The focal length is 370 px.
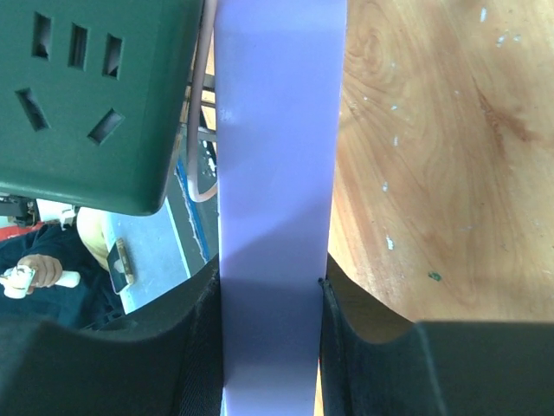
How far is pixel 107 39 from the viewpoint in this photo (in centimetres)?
7.3

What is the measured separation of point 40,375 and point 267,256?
0.225 feet

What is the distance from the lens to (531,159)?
0.12m

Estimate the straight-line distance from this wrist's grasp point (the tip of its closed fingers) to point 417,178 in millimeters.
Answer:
66

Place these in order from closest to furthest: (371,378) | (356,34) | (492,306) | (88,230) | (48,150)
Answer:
(371,378) → (48,150) → (492,306) → (356,34) → (88,230)

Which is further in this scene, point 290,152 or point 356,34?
point 356,34

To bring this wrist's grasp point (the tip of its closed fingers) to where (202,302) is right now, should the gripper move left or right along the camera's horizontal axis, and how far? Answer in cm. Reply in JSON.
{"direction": "left", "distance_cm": 1.8}

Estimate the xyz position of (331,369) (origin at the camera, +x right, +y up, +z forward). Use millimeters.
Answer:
(13, -37, 84)

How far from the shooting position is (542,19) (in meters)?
0.11

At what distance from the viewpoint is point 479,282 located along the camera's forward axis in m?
0.14

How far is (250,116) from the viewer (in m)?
0.09

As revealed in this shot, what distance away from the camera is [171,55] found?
7.5cm

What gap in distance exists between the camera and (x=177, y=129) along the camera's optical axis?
0.08 meters

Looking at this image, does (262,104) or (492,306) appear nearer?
(262,104)

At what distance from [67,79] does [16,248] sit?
3.610 ft

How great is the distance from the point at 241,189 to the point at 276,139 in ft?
0.05

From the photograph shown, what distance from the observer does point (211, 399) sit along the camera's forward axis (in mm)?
98

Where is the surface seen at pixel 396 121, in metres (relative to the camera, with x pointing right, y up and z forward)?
(0.050, 0.036, 0.155)

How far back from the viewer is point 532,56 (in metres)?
0.11

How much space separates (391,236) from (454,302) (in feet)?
0.12

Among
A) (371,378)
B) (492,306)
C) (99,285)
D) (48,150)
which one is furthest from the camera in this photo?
(99,285)

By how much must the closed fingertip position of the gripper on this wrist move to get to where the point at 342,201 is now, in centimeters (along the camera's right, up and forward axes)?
(3.4, 2.2, 4.1)

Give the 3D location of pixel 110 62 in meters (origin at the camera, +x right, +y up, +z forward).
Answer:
(-0.033, 0.029, 0.075)

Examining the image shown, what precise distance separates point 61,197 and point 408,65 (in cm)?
12.9

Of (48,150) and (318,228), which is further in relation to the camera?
(318,228)

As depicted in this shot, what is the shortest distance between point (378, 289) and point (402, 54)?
0.11m

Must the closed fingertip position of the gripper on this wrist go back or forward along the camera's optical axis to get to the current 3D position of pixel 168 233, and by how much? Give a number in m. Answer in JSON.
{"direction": "forward", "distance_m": 0.278}
